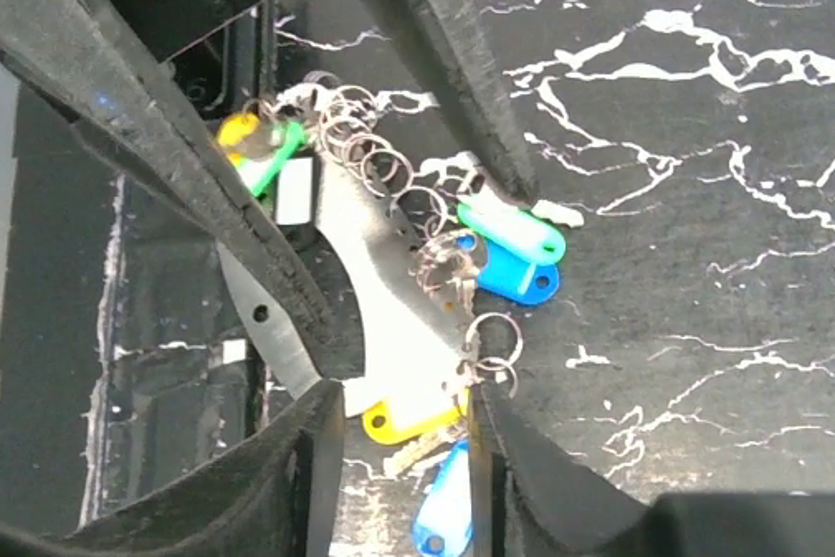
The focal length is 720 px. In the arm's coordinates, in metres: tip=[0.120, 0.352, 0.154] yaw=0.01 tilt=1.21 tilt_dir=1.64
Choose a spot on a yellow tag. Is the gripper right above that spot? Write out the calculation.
Yellow tag: pixel (392, 425)
Where the gripper would land: (466, 468)
Offset right in the picture: about -0.029 m
Offset up in the picture: about 0.017 m
Picture right, in the arm's axes = (cos(yaw), sin(yaw)) = (cos(0.01), sin(0.01)) = (1.000, 0.010)
Picture up, in the arm's axes = (-sin(yaw), cos(yaw)) = (-0.010, 1.000)
Move = offset right * picture right + offset up * picture up = -0.029 * (1.000, 0.010) + 0.017 * (-0.010, 1.000) = (-0.029, 0.017) m
New position = tip + move = (0.120, 0.352) + (-0.029, 0.017) = (0.091, 0.369) m
Length of the move = sqrt((-0.029)^2 + 0.017^2) = 0.034 m
Lined up (within 0.02 m)? 0.034 >= 0.02, so no
